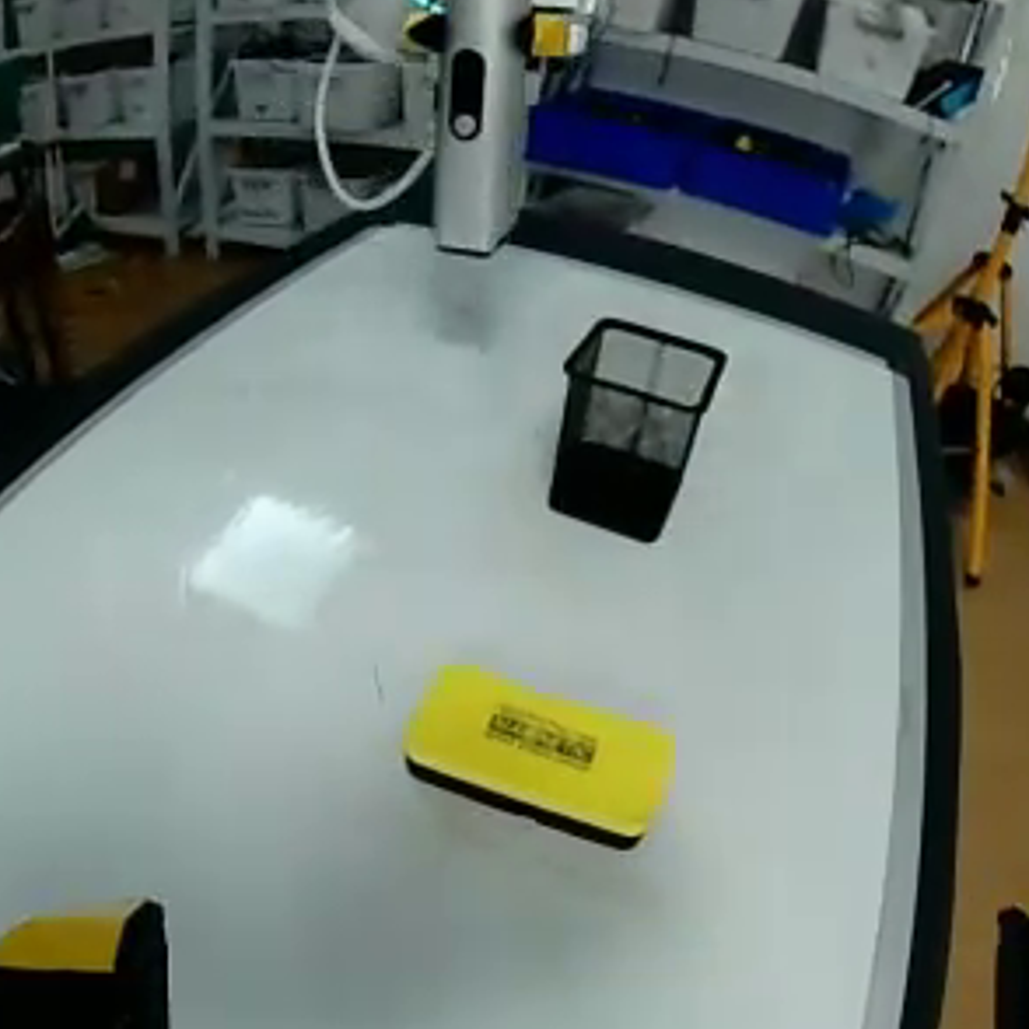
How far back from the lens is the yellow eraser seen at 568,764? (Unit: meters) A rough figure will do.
0.30

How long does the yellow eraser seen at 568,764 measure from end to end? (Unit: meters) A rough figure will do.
0.11

